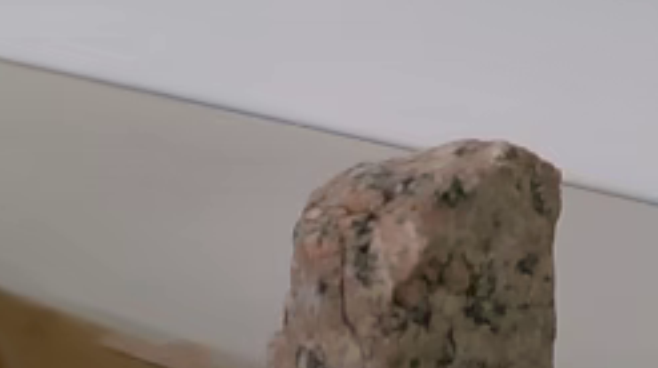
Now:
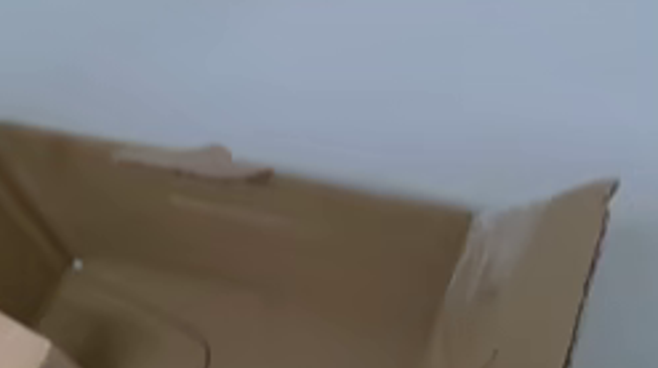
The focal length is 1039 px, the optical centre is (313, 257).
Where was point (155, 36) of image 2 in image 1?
[131, 211]
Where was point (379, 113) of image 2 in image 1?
hidden
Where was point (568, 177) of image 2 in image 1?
out of view
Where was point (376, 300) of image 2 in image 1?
out of view
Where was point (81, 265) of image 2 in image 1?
out of view
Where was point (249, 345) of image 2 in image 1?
out of view
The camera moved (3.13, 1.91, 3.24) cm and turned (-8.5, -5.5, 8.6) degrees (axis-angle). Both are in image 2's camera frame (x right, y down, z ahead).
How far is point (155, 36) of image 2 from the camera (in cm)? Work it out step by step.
In image 1: (131, 211)
Lens distortion: small
With the camera's turn undone = (131, 211) rotated by (8.5, 5.5, -8.6) degrees = (214, 77)
Disparity in x = 214 - 155 = 59 px
Pixels from centre = 214 - 313 = -99 px
Depth = (focal length × move right - pixels from centre × move ahead) / disparity = (1039 × 3.13 - (-99) × 3.24) / 59 = (3252.07 - (-320.76)) / 59 = 3572.83 / 59 = 60.6 cm
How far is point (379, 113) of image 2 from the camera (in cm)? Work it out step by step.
In image 1: hidden, so can't triangulate
Depth ≈ 52.7 cm
